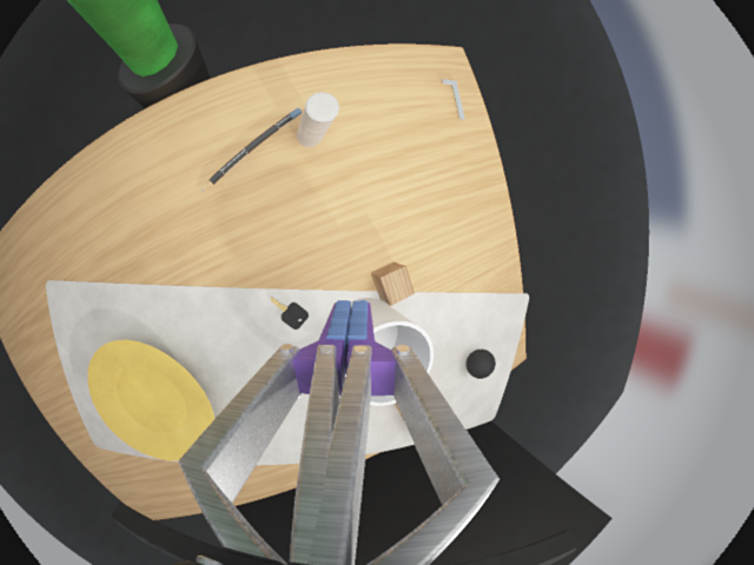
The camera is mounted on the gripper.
Query: The key near <291, 313> is how far from the camera?
(A) 95 millimeters
(B) 157 millimeters
(C) 261 millimeters
(D) 57 millimeters
Result: C
Query: How far should the hand move laterally to line up with the block near <392, 283>?
(A) left: 31 millimeters
(B) right: 31 millimeters
Result: B
Query: Up or down in my own frame, to aim at the pencil?
(A) down
(B) up
Result: B
